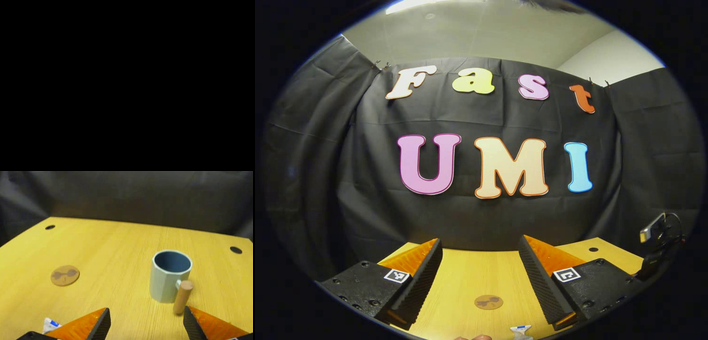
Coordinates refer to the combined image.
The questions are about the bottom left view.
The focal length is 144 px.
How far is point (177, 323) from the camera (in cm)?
24.7
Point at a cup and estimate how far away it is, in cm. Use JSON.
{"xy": [169, 275], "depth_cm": 24.4}
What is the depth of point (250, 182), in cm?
50.3
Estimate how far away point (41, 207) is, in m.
0.58
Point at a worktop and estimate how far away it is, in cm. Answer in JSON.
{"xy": [111, 262], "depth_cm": 41.4}
